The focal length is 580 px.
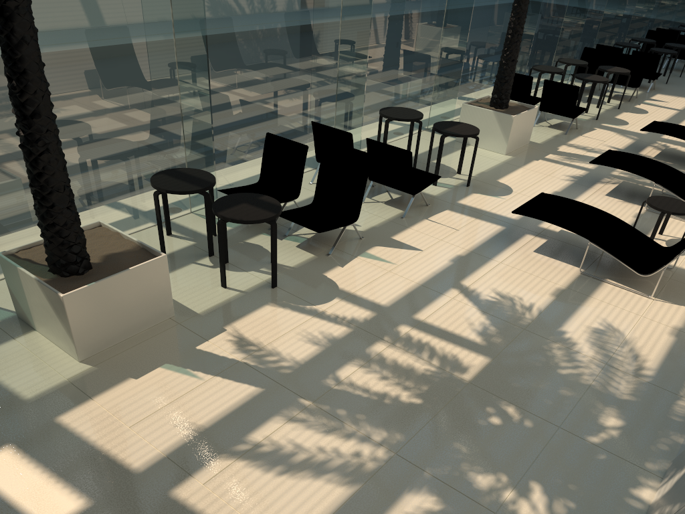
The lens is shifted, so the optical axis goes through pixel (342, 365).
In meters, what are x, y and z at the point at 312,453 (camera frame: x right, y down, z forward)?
(-0.22, 0.64, 4.27)

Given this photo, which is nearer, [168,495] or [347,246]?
[168,495]

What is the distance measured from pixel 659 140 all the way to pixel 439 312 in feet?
28.5

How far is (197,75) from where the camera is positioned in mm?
6230

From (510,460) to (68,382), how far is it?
11.6 ft

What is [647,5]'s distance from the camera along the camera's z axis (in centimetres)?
1725

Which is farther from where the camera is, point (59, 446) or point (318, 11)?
point (318, 11)

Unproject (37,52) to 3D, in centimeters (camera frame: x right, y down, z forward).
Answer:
(-204, -209, 389)

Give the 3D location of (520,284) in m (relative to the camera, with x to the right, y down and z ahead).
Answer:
(1.98, -0.91, 6.51)

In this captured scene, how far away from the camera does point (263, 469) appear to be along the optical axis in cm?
411

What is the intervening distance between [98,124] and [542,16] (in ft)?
36.4

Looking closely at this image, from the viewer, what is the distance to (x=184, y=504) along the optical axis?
3828 millimetres

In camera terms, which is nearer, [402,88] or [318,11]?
[318,11]

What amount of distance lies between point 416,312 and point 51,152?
3455 millimetres

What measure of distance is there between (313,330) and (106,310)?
1.82 metres

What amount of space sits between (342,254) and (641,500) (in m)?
4.06

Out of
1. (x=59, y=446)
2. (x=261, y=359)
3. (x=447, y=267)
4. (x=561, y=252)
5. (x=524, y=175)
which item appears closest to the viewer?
(x=59, y=446)

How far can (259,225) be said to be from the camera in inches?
285

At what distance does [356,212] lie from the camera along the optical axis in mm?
6878

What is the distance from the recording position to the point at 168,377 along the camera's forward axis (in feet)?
15.9

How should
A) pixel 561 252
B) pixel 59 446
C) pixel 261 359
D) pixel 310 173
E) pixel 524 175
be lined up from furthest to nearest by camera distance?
pixel 524 175, pixel 310 173, pixel 561 252, pixel 261 359, pixel 59 446

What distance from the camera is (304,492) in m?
3.98

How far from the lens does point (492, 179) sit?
914 cm
